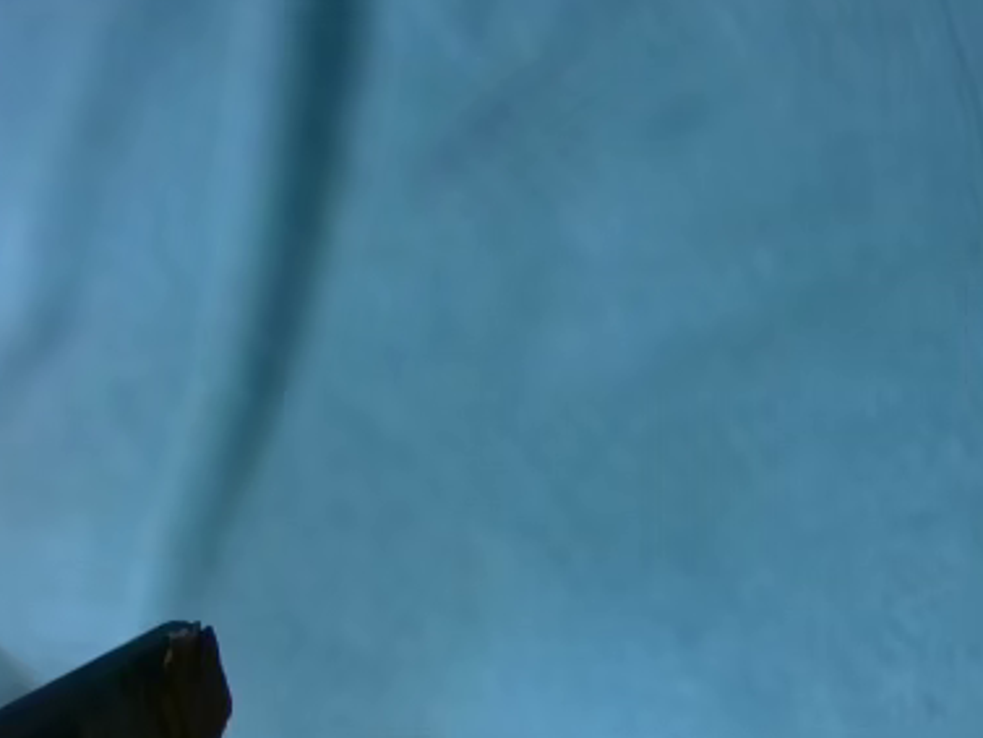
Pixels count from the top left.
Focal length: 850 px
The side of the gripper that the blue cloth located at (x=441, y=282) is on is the left.
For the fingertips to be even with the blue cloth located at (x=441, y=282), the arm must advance 17.0 cm.
